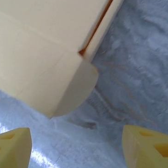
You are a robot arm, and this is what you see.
<question>Determine the left-right offset of the box located at (19, 16) from the fingertips.
[a] left 0.034 m
[b] right 0.034 m</question>
<answer>[a]</answer>
<question>Looking at this wrist-camera photo, should the end effector go up or down to be pointed right at the box located at (19, 16)?
[a] up
[b] down</question>
<answer>[a]</answer>
<question>Would the hand remain short of the box located at (19, 16) following a 0.023 m forward move along its axis?
[a] No
[b] Yes</question>
<answer>[b]</answer>
